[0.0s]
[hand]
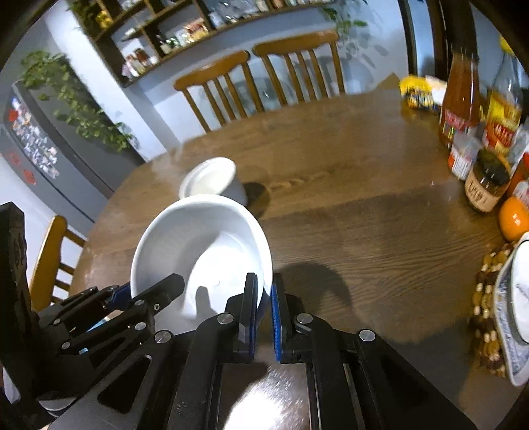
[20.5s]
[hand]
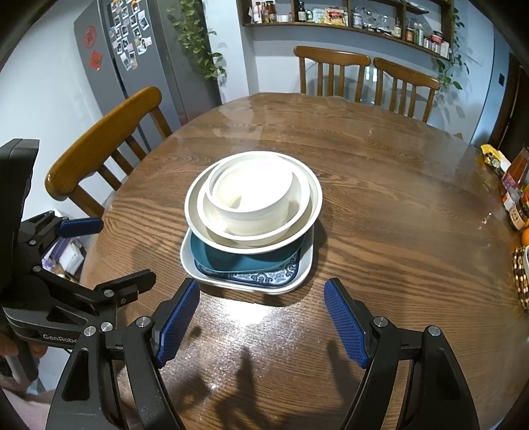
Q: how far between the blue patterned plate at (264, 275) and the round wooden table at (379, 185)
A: 23.7cm
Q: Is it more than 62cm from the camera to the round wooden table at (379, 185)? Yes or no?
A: no
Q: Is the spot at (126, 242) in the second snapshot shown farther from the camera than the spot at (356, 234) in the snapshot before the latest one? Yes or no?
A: yes
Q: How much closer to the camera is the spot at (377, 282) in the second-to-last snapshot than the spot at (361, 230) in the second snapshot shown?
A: 6.7cm
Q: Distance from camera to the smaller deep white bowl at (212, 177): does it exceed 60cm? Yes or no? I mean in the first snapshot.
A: no
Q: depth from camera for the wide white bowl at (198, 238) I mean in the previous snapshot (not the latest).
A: 18.1cm
